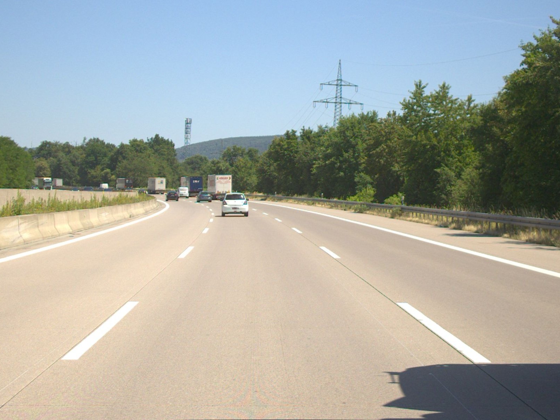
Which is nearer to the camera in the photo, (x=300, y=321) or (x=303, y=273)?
(x=300, y=321)

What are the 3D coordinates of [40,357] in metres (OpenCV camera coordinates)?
(-2.26, 1.38, 11.29)

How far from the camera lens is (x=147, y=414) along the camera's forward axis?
846 centimetres

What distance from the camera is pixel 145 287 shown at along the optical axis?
771 inches

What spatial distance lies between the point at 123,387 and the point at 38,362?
5.54ft

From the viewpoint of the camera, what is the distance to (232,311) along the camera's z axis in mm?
15878

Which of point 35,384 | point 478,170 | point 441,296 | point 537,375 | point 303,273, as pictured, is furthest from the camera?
point 478,170

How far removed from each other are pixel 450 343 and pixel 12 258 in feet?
57.0

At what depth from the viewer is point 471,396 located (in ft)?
30.7

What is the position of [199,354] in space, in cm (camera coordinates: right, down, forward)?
(-78, 138, 1155)

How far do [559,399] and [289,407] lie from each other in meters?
2.10

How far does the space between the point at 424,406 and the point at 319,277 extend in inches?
536

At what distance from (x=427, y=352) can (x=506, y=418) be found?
11.3ft

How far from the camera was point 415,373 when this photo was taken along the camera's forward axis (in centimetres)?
1046

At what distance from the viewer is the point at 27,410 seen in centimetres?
845

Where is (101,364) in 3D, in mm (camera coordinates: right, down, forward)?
(-1618, 1394, 10855)

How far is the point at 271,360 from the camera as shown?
1112cm

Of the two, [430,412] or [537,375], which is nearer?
[430,412]

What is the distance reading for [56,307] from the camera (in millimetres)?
16231

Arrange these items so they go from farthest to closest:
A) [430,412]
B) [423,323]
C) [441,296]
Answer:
[441,296]
[423,323]
[430,412]

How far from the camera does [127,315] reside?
15.2m

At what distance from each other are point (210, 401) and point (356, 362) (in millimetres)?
2393

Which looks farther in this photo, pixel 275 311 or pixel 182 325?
pixel 275 311
